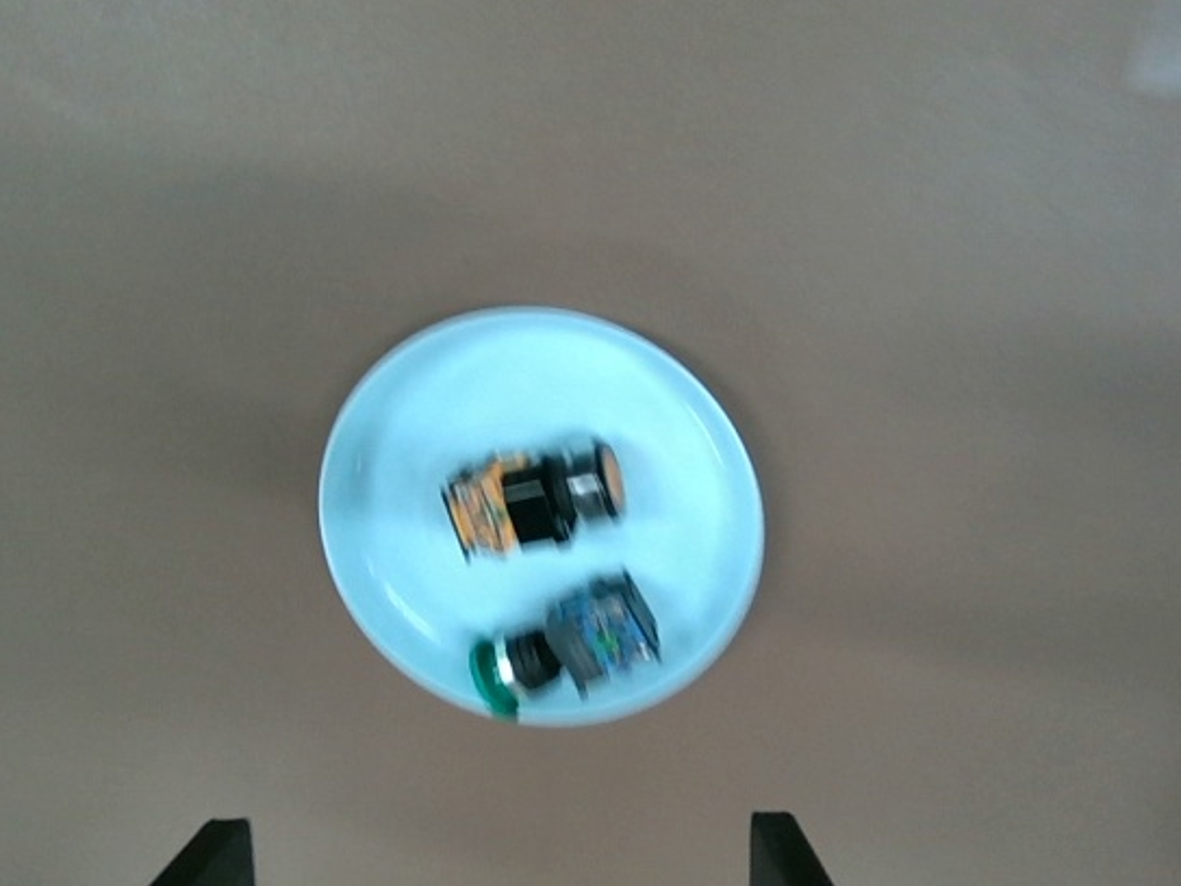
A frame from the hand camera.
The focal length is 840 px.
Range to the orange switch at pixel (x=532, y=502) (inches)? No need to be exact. ~13 in
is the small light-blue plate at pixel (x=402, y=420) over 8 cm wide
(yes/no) Yes
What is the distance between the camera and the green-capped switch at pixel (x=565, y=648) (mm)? ~356 mm
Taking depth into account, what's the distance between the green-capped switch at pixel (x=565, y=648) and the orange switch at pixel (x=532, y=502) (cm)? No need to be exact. ~7 cm
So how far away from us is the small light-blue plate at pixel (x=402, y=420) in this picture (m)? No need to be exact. ~0.36 m
